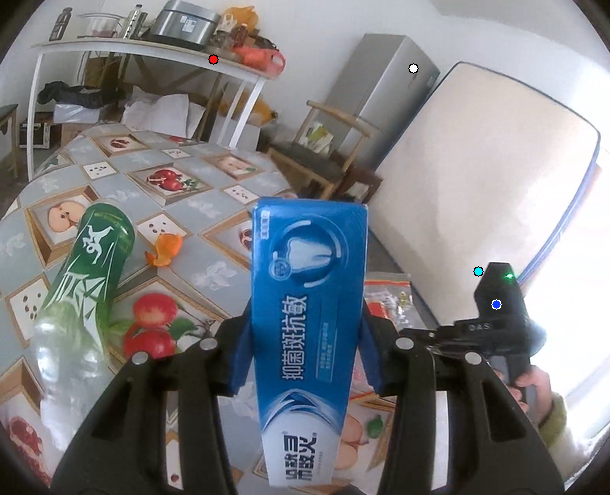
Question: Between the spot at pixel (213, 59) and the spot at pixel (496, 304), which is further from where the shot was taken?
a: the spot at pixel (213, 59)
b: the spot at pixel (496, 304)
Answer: a: the spot at pixel (213, 59)

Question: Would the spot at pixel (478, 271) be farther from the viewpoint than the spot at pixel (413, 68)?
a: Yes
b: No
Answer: b: No

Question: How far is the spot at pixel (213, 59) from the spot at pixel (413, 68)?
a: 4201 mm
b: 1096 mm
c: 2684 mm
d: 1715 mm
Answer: d: 1715 mm

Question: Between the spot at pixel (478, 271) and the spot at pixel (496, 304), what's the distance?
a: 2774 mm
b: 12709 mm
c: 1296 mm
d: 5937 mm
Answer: c: 1296 mm

